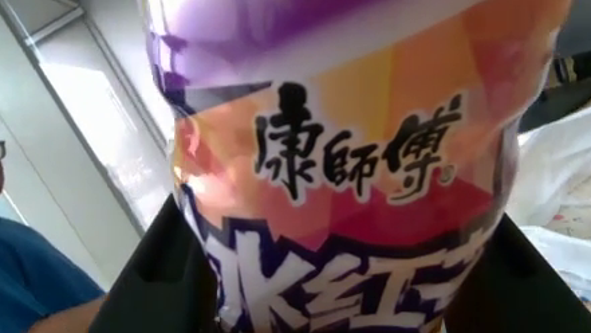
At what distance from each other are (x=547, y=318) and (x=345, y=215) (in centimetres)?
4.1

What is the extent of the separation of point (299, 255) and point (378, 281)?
0.045 feet

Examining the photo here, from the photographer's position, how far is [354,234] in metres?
0.064

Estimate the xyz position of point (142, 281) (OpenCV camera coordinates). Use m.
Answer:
(-0.028, 0.021, 0.079)

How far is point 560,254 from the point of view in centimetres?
40.2

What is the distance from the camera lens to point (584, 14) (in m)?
0.690

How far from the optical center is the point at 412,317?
7.5 cm

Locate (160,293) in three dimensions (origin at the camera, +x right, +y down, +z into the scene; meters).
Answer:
(-0.024, 0.023, 0.077)

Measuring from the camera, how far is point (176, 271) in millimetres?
82

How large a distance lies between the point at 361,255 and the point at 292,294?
1.3 cm

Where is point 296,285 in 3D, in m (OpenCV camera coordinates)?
(0.000, 0.019, 0.069)

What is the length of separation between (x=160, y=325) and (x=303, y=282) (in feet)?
0.082

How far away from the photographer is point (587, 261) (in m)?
0.380

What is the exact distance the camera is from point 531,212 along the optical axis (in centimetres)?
53.5

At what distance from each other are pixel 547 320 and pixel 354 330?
32mm

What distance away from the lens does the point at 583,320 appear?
0.239ft

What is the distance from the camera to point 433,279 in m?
0.071
